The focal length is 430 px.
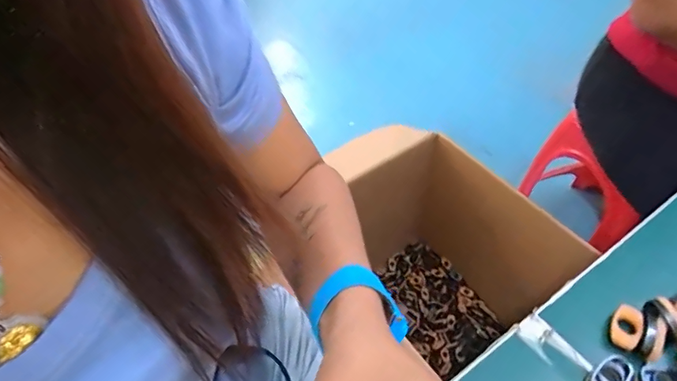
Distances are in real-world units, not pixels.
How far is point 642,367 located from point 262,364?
0.951ft

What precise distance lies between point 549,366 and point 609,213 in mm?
738

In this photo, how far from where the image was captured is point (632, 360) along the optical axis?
0.306 metres

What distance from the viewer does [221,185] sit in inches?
7.70

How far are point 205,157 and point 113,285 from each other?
0.072 m

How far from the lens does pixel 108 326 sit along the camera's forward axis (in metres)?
0.193

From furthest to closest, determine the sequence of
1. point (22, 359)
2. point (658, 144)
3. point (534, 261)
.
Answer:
point (534, 261)
point (658, 144)
point (22, 359)

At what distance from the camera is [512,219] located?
804 mm

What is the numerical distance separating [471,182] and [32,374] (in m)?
0.793

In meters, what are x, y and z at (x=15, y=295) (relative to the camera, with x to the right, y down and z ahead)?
(-0.129, 0.042, 0.174)

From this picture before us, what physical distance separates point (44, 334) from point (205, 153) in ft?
0.324

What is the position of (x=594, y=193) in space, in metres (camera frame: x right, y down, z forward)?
(0.764, 0.008, 1.295)

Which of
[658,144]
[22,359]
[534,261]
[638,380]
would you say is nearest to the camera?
[22,359]

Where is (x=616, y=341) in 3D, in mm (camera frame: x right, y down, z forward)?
(202, 109, 315)

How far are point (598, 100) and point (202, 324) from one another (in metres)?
0.775

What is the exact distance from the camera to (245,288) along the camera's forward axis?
22.4cm

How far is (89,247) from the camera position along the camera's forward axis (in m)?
0.185

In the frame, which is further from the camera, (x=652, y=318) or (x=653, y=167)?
(x=653, y=167)

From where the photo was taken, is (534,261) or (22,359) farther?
(534,261)

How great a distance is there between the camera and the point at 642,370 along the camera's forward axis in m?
0.301

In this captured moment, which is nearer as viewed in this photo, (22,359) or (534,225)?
(22,359)

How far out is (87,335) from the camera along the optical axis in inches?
7.42

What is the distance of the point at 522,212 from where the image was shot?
77.9cm
